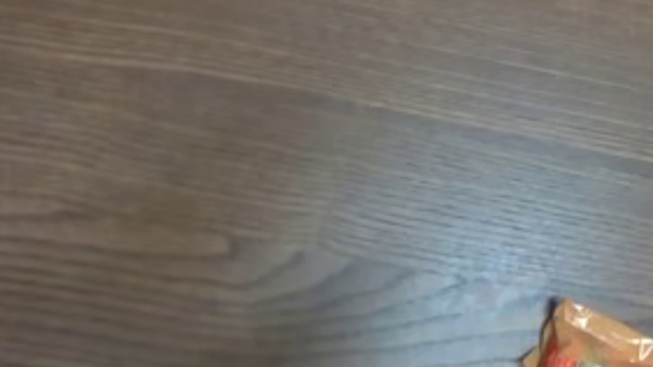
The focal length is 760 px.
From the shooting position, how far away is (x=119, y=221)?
438 mm

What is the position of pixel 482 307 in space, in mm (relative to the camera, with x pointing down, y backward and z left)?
(72, -429, -90)

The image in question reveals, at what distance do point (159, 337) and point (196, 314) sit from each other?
0.022 metres

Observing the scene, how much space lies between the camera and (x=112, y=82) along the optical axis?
45.2 cm

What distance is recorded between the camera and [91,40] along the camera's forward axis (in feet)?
1.495

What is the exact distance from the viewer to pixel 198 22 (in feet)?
1.503

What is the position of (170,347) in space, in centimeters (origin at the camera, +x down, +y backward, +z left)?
(8.8, -42.7, 8.1)

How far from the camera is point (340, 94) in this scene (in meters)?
0.451

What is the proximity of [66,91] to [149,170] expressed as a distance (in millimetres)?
62

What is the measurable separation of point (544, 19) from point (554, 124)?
6.7 centimetres

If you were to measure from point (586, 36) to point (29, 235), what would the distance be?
339 mm

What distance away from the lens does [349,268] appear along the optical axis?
1.422 feet

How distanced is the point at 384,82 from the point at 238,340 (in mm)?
169

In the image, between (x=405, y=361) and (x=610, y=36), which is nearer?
(x=405, y=361)

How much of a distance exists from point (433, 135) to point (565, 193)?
0.088m

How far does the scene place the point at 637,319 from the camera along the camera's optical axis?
42.7 centimetres

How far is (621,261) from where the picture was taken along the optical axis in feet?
1.420

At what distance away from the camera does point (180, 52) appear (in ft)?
1.492

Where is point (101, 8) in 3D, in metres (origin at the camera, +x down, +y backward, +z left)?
(-0.097, -0.459, 0.121)
